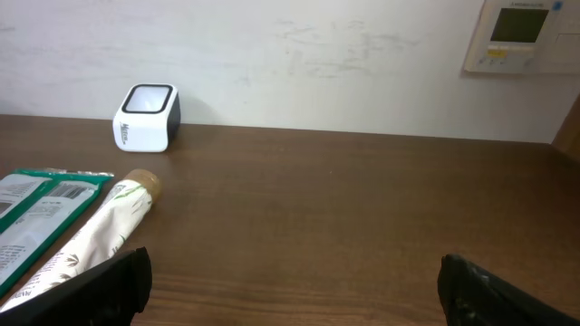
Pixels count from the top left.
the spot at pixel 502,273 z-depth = 31 centimeters
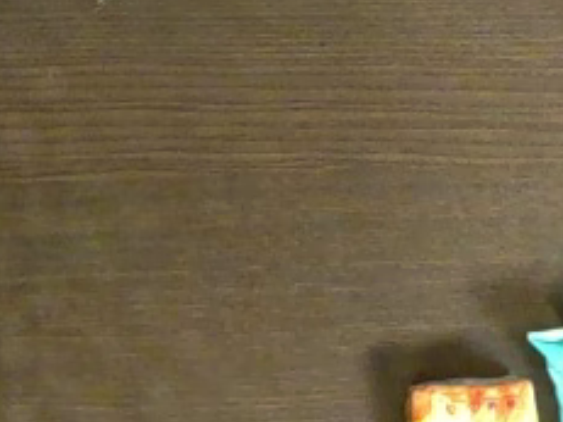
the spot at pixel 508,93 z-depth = 37 centimeters
